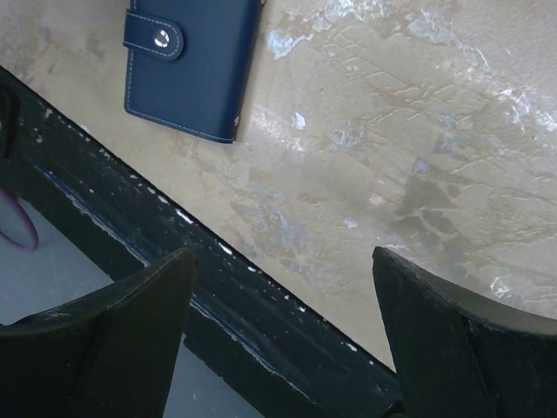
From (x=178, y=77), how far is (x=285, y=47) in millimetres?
70

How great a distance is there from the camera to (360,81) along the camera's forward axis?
0.189 meters

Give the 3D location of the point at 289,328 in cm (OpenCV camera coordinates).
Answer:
(0.3, 8.5, 25.4)

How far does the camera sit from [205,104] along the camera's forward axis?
21.4cm

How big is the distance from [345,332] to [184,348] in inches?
6.00

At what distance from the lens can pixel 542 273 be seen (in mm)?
177

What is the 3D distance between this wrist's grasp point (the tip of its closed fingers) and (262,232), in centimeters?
9.7

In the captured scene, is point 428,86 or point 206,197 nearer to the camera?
point 428,86

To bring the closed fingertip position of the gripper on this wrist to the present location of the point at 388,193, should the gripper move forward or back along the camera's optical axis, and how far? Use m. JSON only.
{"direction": "forward", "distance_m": 0.050}

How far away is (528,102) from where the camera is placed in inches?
6.30

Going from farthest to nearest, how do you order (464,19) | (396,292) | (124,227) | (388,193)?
(124,227) > (388,193) > (464,19) > (396,292)

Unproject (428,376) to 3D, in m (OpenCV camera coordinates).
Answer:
(0.038, 0.044, 0.091)

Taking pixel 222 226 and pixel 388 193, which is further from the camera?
pixel 222 226

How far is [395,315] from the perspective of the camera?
11.8 cm

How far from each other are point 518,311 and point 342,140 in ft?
0.466

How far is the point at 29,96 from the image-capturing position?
0.311m

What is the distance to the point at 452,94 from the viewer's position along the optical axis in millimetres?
172

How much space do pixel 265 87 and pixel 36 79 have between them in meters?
0.233

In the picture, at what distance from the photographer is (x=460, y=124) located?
174mm

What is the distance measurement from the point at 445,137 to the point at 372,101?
43mm

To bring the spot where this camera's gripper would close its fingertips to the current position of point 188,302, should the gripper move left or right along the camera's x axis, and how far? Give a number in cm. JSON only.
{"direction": "left", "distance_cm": 3.8}

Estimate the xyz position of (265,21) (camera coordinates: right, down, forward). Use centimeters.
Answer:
(-1.2, -11.5, 20.3)

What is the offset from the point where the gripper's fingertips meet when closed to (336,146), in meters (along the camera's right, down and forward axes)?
(0.032, -0.058, 0.056)

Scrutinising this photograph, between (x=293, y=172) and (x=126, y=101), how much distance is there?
0.422ft

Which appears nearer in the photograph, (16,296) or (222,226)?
(222,226)

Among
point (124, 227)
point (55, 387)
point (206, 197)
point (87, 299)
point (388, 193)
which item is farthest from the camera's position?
point (124, 227)

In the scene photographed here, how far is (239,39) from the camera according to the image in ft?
0.641
